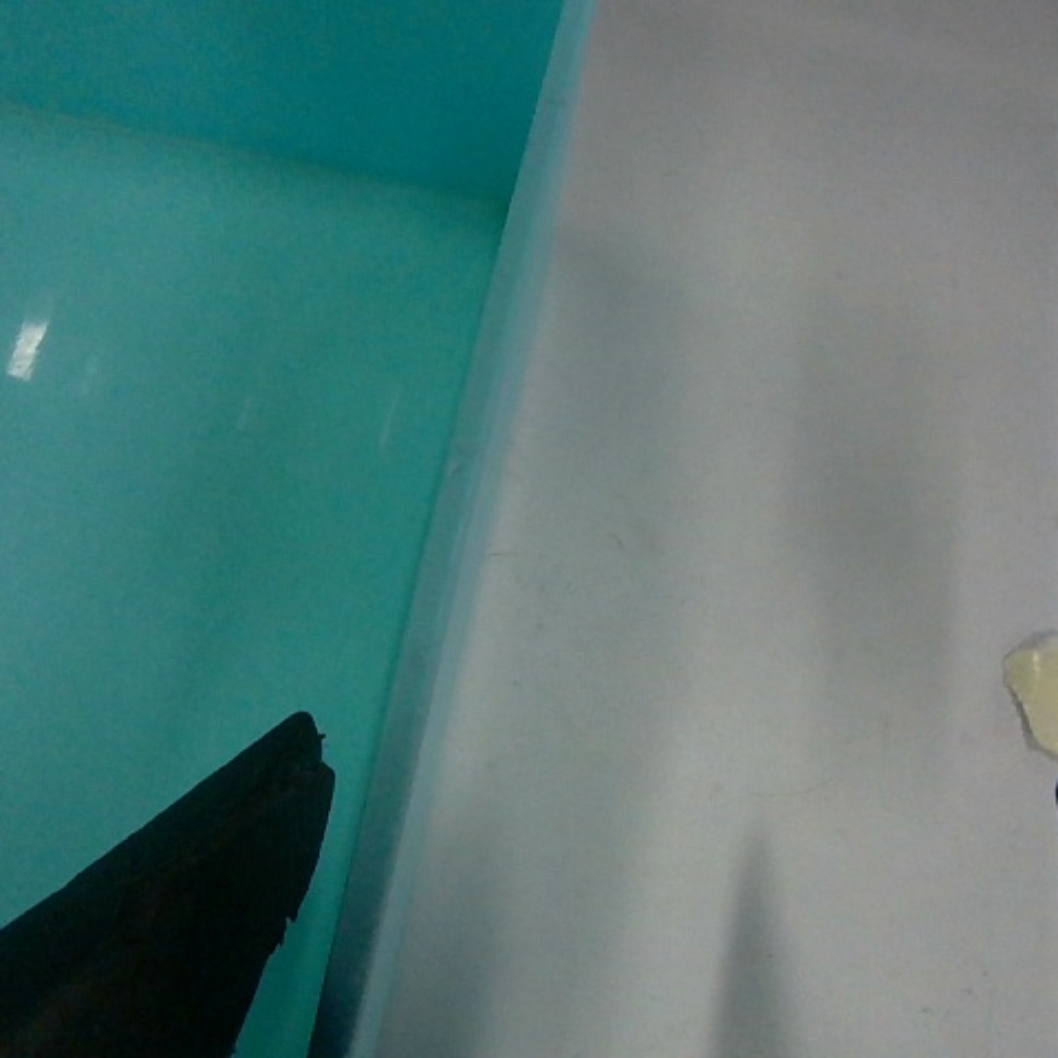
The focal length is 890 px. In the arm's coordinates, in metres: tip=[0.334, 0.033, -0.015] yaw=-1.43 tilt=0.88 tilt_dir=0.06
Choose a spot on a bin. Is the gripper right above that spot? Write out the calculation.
Bin: pixel (157, 441)
Where the gripper would land: (621, 799)
Error right in the image ≈ -0.103 m
Error up in the image ≈ 0.073 m
Image right, in the arm's axes = (cos(yaw), sin(yaw)) = (cos(-1.43), sin(-1.43)) = (0.140, -0.990)
Image up, in the arm's axes = (-sin(yaw), cos(yaw)) = (0.990, 0.140)
Move = error right × image right + error up × image up = -0.103 × (0.140, -0.990) + 0.073 × (0.990, 0.140) = (0.058, 0.112) m
Target = tip + move = (0.334, 0.033) + (0.058, 0.112) = (0.392, 0.145) m
Distance to move = √(0.058² + 0.112²) = 0.126 m
Lined up (within 0.02 m)? 0.126 ≥ 0.02, so no
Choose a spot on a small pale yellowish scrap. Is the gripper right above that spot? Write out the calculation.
Small pale yellowish scrap: pixel (1056, 688)
Where the gripper would land: (621, 799)
Error right in the image ≈ 0.095 m
Error up in the image ≈ 0.026 m
Image right, in the arm's axes = (cos(yaw), sin(yaw)) = (cos(-1.43), sin(-1.43)) = (0.140, -0.990)
Image up, in the arm's axes = (-sin(yaw), cos(yaw)) = (0.990, 0.140)
Move = error right × image right + error up × image up = 0.095 × (0.140, -0.990) + 0.026 × (0.990, 0.140) = (0.039, -0.090) m
Target = tip + move = (0.334, 0.033) + (0.039, -0.090) = (0.373, -0.057) m
Distance to move = √(0.039² + (-0.090)²) = 0.098 m
Lined up (within 0.02 m)? 0.098 ≥ 0.02, so no
